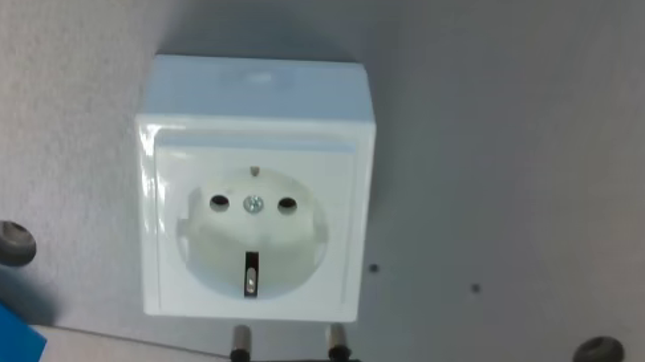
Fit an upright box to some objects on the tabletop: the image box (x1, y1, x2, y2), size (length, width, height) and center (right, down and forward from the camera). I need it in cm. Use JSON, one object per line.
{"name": "white power socket", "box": [135, 56, 376, 322], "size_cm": [6.1, 5.9, 5.0], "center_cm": [-1.9, 0.0, 23.0]}

